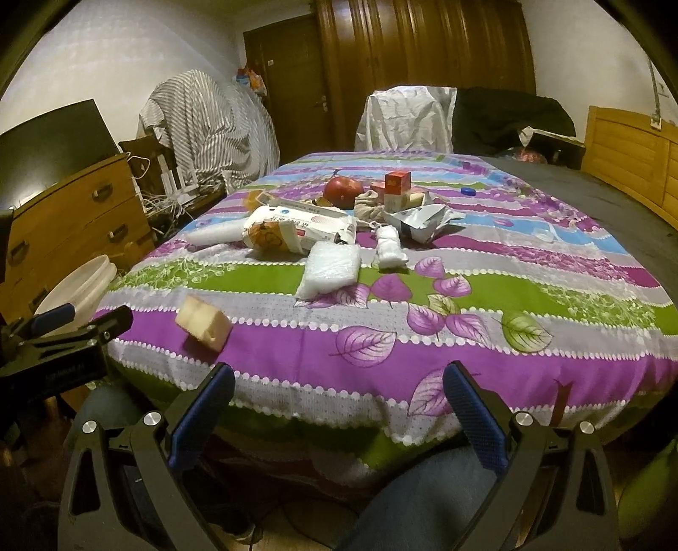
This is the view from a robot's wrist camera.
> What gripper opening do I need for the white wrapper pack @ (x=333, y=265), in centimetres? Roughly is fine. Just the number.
5
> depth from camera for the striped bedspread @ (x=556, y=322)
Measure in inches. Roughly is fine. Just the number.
7
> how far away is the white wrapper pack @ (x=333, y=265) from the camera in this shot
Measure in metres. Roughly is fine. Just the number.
0.24
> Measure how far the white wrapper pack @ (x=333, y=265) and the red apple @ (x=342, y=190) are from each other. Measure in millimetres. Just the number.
271
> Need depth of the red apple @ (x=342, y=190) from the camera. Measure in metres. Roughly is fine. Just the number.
0.46
